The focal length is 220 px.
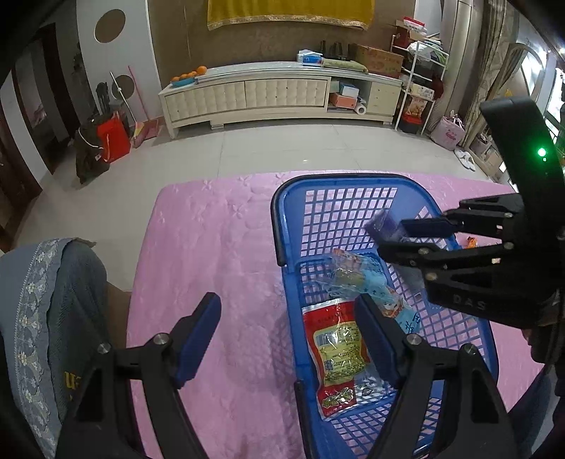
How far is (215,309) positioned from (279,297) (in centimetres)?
14.9

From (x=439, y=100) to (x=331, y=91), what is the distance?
90.0 cm

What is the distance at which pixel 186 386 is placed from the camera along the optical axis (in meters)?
0.18

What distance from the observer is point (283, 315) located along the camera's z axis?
0.758ft

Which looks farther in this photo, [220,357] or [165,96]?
[165,96]

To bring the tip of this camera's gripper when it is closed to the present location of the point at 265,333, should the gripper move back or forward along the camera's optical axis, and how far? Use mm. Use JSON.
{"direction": "forward", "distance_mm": 88}

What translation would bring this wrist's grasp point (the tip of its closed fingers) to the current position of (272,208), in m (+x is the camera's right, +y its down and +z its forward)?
(-0.012, -0.059, 0.049)

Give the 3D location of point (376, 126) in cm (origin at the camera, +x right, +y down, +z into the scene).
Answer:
(67.1, -82.9, 136.3)

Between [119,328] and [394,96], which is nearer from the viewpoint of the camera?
[119,328]

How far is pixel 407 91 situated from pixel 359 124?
46.7cm

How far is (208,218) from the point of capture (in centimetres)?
30.4

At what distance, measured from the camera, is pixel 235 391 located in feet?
0.59

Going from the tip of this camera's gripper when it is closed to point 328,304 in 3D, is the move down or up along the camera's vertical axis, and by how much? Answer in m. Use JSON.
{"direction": "down", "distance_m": 0.031}

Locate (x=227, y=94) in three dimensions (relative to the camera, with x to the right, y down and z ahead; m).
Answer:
(-0.350, -0.844, 1.047)

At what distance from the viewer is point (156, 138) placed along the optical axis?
1.22 meters

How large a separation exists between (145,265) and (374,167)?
1.15m

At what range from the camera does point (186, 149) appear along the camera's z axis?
1.12 metres

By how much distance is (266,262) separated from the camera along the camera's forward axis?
268 millimetres

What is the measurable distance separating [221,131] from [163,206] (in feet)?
3.65

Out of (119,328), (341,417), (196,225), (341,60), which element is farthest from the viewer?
(341,60)

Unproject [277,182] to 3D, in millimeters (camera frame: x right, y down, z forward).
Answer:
(-14, -91, 348)

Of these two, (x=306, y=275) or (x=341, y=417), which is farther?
(x=306, y=275)

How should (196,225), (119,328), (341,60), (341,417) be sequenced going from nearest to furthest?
(341,417)
(196,225)
(119,328)
(341,60)

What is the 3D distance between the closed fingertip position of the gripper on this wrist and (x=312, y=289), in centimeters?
12.5

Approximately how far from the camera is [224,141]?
115.5 centimetres

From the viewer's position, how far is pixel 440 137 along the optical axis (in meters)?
1.28

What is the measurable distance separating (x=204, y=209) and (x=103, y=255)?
0.82 metres
